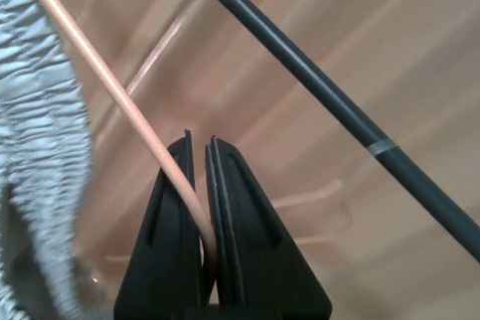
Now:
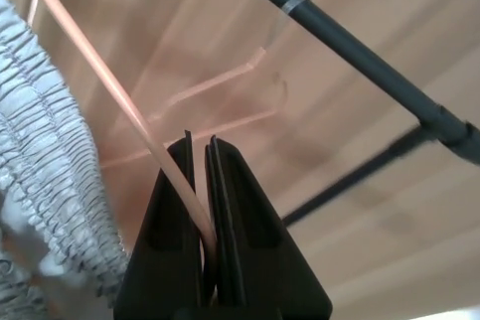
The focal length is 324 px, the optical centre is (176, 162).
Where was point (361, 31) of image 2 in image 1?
[452, 188]
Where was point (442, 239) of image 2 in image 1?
out of view
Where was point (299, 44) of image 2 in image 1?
[377, 184]
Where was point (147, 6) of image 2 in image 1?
[227, 114]
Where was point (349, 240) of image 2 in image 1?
out of view
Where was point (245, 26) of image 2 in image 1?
[321, 154]
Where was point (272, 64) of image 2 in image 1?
[343, 197]
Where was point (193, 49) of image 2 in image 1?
[262, 163]
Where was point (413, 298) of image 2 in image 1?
out of view
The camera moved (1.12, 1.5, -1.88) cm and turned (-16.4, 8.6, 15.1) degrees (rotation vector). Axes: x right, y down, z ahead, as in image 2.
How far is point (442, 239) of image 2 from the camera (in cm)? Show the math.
Same point in image 1: out of view, so can't triangulate
Depth ≈ 68.9 cm
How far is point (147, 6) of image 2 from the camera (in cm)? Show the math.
Same point in image 1: (227, 114)
Lens distortion: small
Corrected for the turn = (227, 114) rotated by (16.4, -8.6, -15.1) degrees = (152, 8)
Disparity in x = 152 - 147 = 5 px, too small to triangulate
Depth ≈ 60.2 cm
